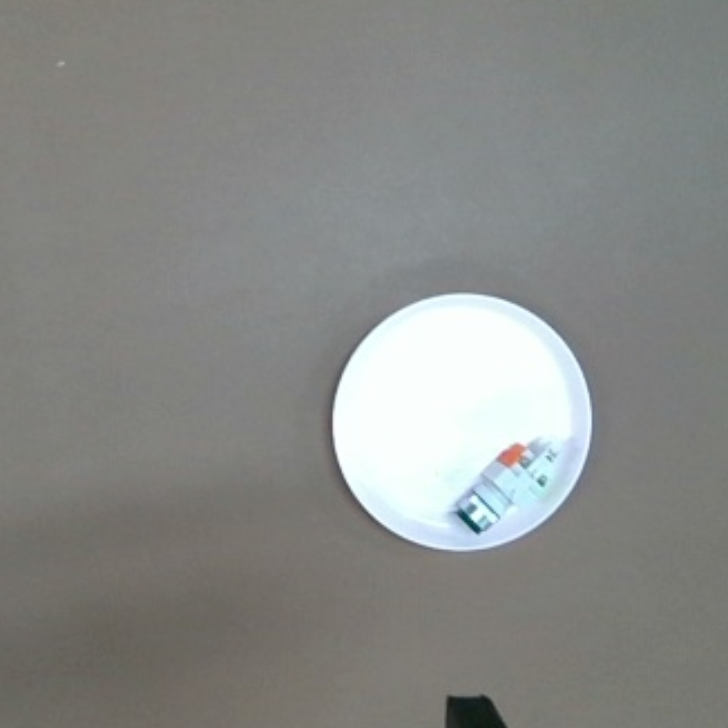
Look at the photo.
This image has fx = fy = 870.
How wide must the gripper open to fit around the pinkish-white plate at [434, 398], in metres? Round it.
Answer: 0.19 metres
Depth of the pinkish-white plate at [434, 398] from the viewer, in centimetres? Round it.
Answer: 63 centimetres
